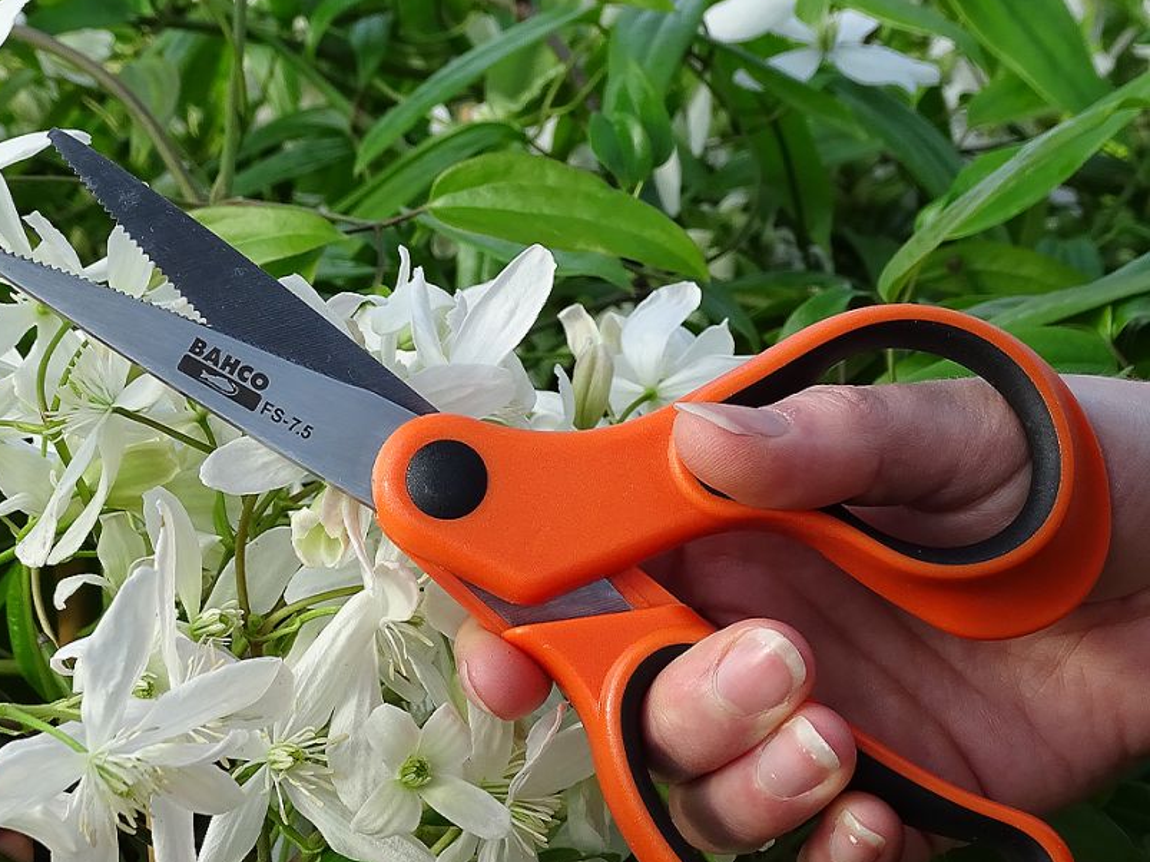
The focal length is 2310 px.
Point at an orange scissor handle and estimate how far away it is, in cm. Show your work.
Pixel: (660, 504)
Opposite edges: (378, 493), (1106, 487)
Apparent size = √((1106 - 378)² + (493 - 487)²) = 728 px
True size ≈ 11.5 cm
Distance from the camera = focal length · true size / apparent size = 2310 · 11.5 / 728 = 36.5 cm
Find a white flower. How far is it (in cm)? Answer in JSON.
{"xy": [125, 761], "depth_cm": 32.3}
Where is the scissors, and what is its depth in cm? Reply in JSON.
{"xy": [615, 519], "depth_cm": 36.3}
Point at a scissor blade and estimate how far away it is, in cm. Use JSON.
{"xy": [225, 374], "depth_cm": 35.7}
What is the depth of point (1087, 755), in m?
0.419
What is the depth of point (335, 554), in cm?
35.3
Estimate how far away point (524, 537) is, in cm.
36.0
